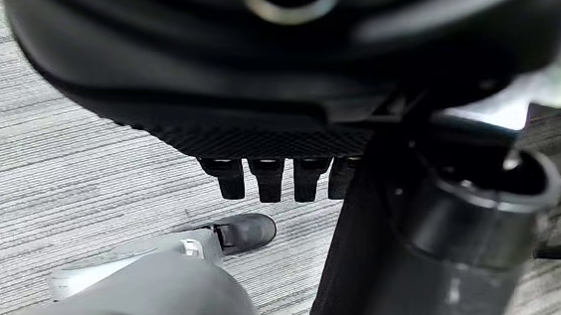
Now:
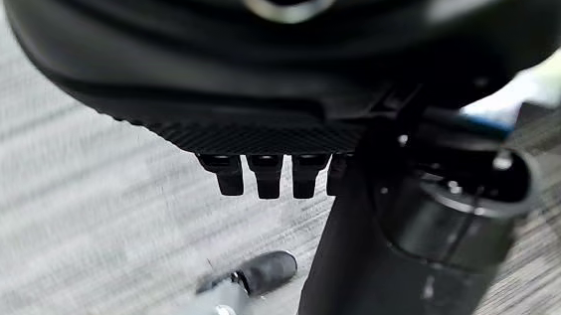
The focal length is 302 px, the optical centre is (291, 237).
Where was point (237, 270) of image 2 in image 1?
[213, 224]
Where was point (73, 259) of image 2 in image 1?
[39, 183]
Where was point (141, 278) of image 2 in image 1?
[112, 216]
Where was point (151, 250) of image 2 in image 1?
[127, 189]
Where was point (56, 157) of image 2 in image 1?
hidden
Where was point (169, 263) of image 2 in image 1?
[144, 206]
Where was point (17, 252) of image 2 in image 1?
out of view
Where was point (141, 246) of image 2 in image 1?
[116, 183]
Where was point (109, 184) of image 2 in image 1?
hidden
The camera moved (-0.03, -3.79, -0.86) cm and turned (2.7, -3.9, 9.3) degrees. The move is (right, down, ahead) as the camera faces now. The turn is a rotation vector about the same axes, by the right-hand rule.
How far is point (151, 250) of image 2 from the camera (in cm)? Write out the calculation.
Same point in image 1: (127, 189)
Lens distortion: small
With the camera's turn undone = (127, 189) rotated by (-2.7, 3.9, -9.3) degrees = (149, 229)
Parallax in y = 229 - 250 = -21 px
Pixels from centre = 229 - 237 = -8 px
Depth = (focal length * move down - pixels from centre * move ahead) / parallax = (302 * (-3.79) - (-8) * (-0.86)) / (-21) = (-1144.58 - 6.88) / (-21) = -1151.46 / (-21) = 54.8 cm
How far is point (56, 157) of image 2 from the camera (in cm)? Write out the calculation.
Same point in image 1: hidden, so can't triangulate
Depth ~ 53.0 cm
